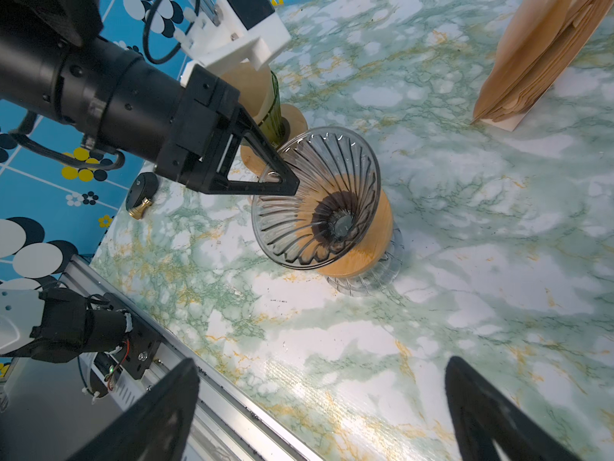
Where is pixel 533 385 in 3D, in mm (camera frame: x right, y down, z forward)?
(210, 135, 228)

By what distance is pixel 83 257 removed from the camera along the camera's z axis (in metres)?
0.673

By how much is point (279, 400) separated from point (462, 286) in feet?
0.842

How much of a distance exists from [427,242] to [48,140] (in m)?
0.784

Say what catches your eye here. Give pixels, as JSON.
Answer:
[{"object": "ribbed glass dripper", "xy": [315, 211]}]

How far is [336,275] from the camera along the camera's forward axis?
237 millimetres

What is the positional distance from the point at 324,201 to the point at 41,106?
0.666 feet

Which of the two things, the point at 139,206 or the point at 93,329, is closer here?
the point at 93,329

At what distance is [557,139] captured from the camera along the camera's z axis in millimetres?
276

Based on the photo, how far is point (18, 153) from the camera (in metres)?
0.559

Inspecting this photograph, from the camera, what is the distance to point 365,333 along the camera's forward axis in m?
0.309

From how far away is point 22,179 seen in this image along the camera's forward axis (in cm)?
57.2

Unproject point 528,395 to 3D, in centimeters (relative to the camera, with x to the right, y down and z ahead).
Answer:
(20.4, 14.3, 22.8)

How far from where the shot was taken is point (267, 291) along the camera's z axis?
389 millimetres

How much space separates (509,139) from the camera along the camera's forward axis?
300 mm

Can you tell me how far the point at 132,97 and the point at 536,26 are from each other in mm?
357

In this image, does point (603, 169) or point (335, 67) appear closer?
point (603, 169)

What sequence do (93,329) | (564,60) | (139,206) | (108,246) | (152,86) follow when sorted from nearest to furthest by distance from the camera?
(152,86), (564,60), (93,329), (139,206), (108,246)
